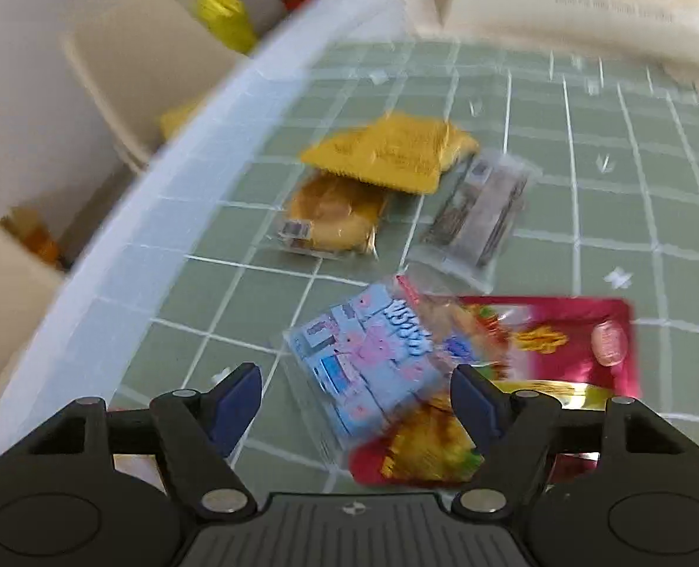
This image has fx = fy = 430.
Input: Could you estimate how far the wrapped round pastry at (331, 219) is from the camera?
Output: 9.6 in
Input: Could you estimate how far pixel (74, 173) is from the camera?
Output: 63.2 in
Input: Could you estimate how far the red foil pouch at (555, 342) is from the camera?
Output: 7.2 in
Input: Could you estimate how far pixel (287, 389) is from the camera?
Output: 8.3 in
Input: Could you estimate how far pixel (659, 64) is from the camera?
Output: 11.5 in
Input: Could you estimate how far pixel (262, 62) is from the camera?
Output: 17.8 in
